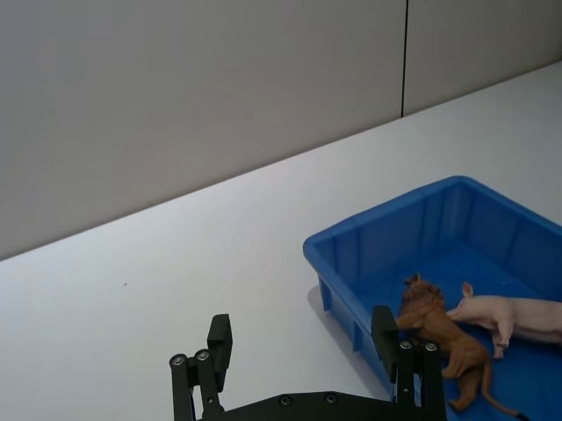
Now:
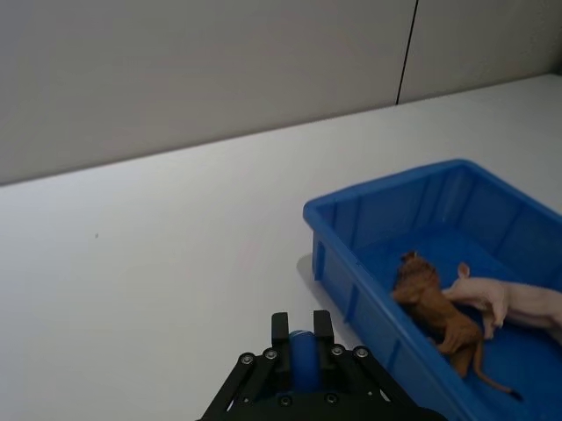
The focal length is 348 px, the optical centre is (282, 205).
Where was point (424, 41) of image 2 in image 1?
[419, 53]
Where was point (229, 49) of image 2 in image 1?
[228, 92]
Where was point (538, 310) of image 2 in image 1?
[546, 326]
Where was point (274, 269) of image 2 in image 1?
[286, 302]
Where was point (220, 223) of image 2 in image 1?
[234, 260]
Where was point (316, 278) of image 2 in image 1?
[325, 308]
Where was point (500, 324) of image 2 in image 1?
[506, 344]
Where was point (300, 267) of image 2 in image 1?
[311, 298]
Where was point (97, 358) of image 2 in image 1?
[128, 403]
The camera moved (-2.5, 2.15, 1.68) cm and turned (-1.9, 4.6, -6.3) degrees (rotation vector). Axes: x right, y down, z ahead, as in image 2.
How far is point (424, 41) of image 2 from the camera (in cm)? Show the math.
Same point in image 1: (419, 53)
Lens distortion: small
Corrected for the turn = (419, 53) rotated by (1.9, -4.6, 6.3) degrees = (405, 58)
Parallax in x = 405 - 424 = -19 px
Pixels from centre = 405 - 282 = 123 px
Depth = (focal length * move right - pixels from centre * move ahead) / parallax = (348 * (-2.5) - 123 * 1.68) / (-19) = (-870 - 206.64) / (-19) = -1076.64 / (-19) = 56.7 cm
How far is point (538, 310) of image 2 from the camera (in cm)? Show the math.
Same point in image 1: (546, 326)
Lens distortion: small
Corrected for the turn = (546, 326) rotated by (1.9, -4.6, 6.3) degrees = (489, 332)
Parallax in x = 489 - 538 = -49 px
Pixels from centre = 489 - 282 = 207 px
Depth = (focal length * move right - pixels from centre * move ahead) / parallax = (348 * (-2.5) - 207 * 1.68) / (-49) = (-870 - 347.76) / (-49) = -1217.76 / (-49) = 24.9 cm
